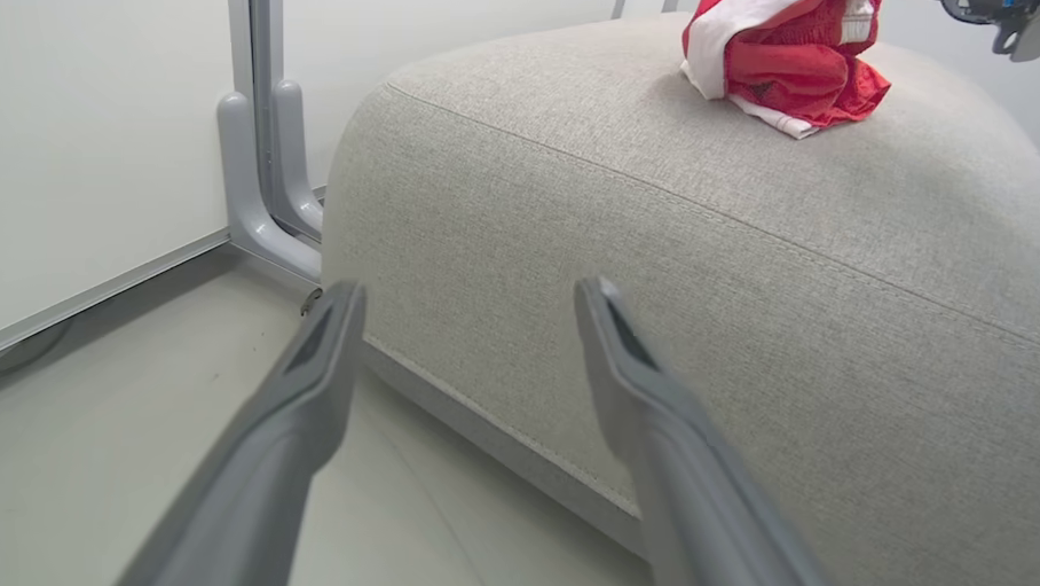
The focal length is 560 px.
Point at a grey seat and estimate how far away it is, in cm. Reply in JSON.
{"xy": [866, 273], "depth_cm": 28.2}
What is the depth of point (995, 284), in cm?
27.1
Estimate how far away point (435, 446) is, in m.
0.56
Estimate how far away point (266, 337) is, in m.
0.64
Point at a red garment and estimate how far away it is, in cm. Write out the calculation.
Location: (779, 34)
Edge pixels: (685, 73), (876, 15)
Apparent size = √((876 − 685)² + (73 − 15)²) = 200 px
Physical size ≈ 12.0 cm
Depth = focal length × physical size ÷ apparent size = 560 × 12.0 ÷ 200 = 33.6 cm
